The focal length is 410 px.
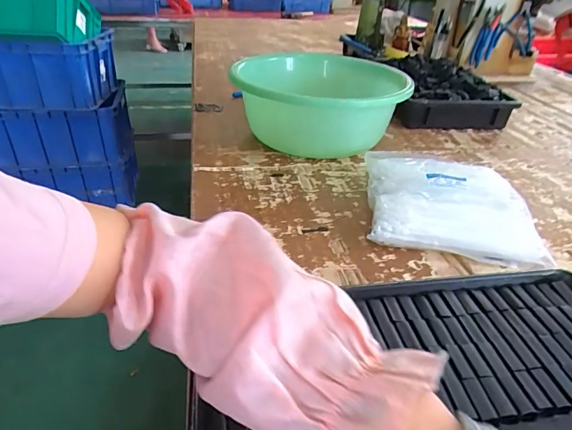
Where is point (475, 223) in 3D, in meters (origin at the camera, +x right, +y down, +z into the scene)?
(0.232, 0.010, 0.502)

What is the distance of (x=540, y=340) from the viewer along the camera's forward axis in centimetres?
36.3

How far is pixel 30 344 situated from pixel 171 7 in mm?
1977

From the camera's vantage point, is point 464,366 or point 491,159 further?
point 491,159

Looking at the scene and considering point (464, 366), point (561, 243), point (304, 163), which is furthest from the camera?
point (304, 163)

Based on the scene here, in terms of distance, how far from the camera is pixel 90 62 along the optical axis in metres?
1.641

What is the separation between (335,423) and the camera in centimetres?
20.7

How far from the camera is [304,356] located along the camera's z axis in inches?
8.72

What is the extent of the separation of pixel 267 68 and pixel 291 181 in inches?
12.50

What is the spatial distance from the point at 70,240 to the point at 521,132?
3.040 feet

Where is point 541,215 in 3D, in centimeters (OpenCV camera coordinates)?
(36.4, 0.0, 58.4)

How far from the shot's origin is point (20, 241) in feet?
0.631

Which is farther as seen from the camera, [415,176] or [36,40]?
[36,40]

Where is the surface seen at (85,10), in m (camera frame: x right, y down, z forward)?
(-0.791, -0.808, 1.621)

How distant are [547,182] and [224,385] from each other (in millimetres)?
661

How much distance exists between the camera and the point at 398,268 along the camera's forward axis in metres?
0.465

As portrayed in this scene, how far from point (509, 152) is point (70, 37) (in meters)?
1.628

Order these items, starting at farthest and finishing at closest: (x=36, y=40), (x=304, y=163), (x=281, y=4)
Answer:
(x=281, y=4) → (x=36, y=40) → (x=304, y=163)

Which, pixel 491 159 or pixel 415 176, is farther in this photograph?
pixel 491 159

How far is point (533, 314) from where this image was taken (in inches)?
15.29

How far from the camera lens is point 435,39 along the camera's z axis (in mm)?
1167

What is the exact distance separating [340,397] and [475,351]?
7.49 inches

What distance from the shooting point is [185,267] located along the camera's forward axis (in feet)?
0.786
